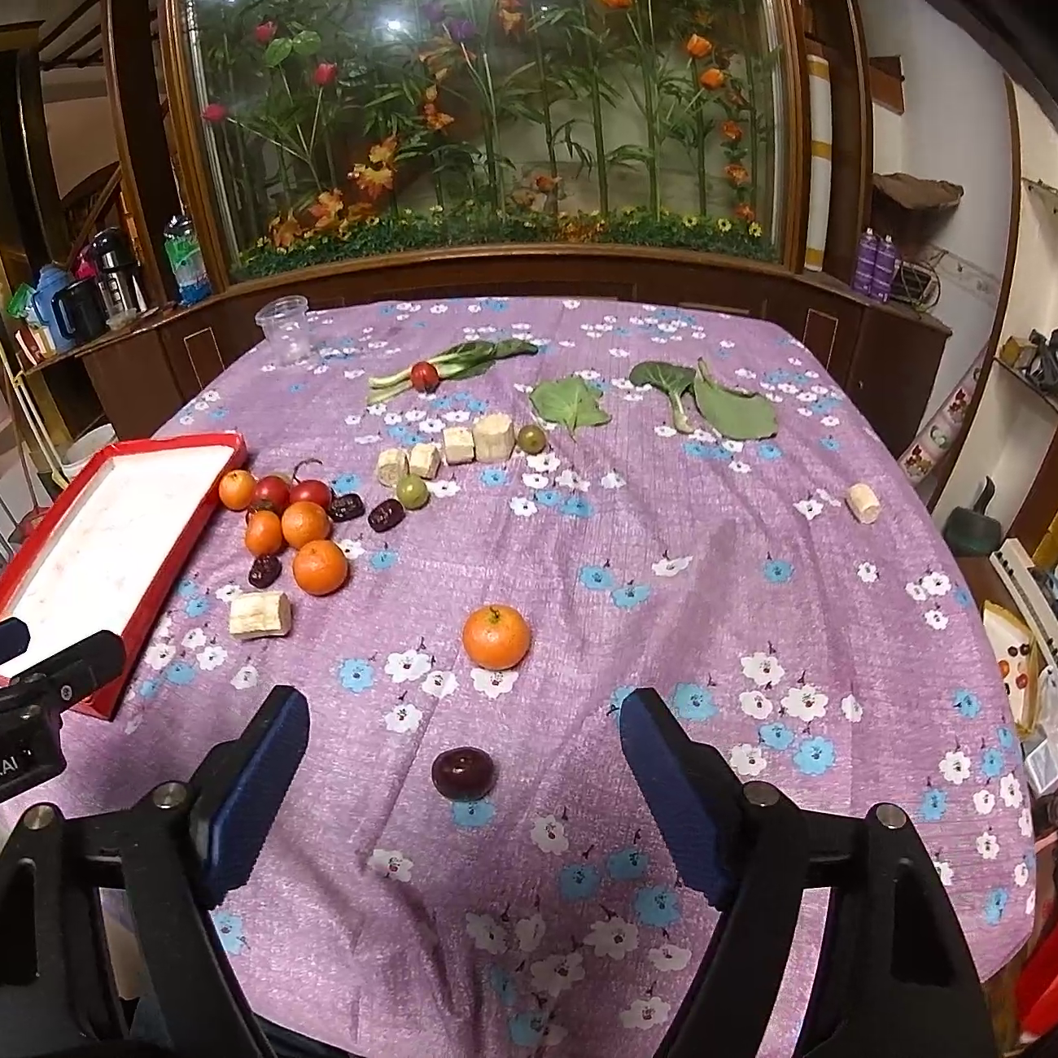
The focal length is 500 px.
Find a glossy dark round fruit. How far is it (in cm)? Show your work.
Location: (462, 771)
Endpoints: (430, 774), (496, 774)
Apparent size = 496 − 430 = 66 px
True size ≈ 3.0 cm
Distance = focal length × true size / apparent size = 500 × 3.0 / 66 = 22.7 cm
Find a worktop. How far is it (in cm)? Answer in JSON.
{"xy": [733, 522], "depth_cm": 33.4}
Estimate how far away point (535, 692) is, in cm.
25.9
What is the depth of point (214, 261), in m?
1.264
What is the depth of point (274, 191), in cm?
117.8
